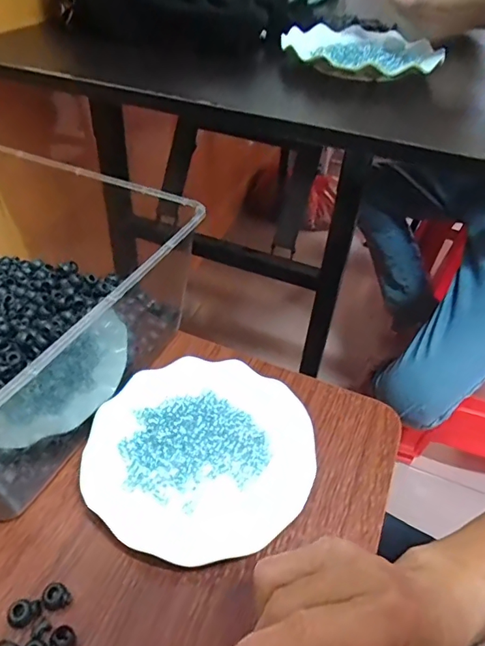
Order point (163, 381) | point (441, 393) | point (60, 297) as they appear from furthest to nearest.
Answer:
point (441, 393) → point (60, 297) → point (163, 381)

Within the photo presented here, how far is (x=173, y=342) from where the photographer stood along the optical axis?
0.507 m

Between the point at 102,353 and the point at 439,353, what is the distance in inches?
17.39

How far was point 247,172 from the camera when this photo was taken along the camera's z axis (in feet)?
5.195

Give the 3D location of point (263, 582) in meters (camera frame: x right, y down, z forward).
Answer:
(0.011, 0.139, 0.249)

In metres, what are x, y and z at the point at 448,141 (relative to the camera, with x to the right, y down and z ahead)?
(0.262, -0.231, 0.591)

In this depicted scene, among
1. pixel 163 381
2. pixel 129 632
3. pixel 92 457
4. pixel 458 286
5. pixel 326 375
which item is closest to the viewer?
pixel 129 632

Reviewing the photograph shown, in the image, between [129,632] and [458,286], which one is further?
[458,286]

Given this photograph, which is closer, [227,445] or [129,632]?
[129,632]

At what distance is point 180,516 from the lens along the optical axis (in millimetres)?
354

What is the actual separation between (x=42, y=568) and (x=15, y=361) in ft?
0.573

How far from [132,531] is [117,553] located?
0.090 ft

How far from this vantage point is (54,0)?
2.045 feet

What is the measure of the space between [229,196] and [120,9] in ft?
3.736

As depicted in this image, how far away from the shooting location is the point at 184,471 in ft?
1.258

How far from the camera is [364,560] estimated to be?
0.243 metres

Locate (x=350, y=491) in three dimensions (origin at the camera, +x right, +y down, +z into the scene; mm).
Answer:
(91, 143, 393)

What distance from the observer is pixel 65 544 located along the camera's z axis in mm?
353

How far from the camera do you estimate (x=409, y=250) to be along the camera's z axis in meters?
0.990

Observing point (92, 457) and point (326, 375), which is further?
point (326, 375)

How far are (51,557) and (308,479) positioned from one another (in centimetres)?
20.4

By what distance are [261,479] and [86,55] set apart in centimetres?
59.9

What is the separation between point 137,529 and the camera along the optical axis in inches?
13.33
